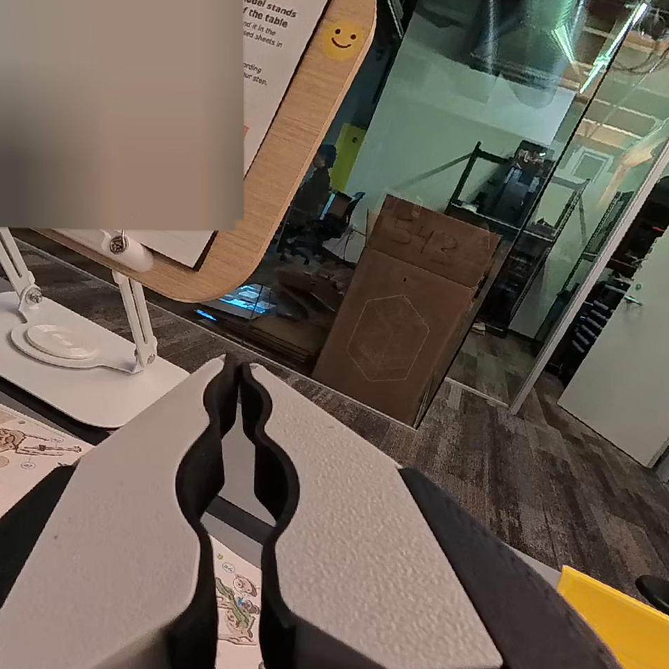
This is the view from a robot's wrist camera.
Prompt: Tell me how far into the scene the spot at (367, 395) sits, measured from the camera. Measure in feet. No need to be exact.
Response: Looks like 9 feet.

Prompt: Please tell me the depth of the spot at (415, 257) as seen from the camera. Measure in feet. No need to be exact.
Response: Around 9 feet.

Prompt: How much further from the camera does the spot at (461, 260) appear to be than the spot at (260, 518)? Measure in feet. No need to be exact.
Response: The spot at (461, 260) is 7 feet farther back.

Prompt: How far does the camera sit from the spot at (665, 313)? Measure in feet. No need to be exact.
Response: The depth is 13 feet.

Prompt: From the spot at (367, 395), how far is the spot at (260, 518)? Measure in feet. No need to be exact.
Response: ~8 feet

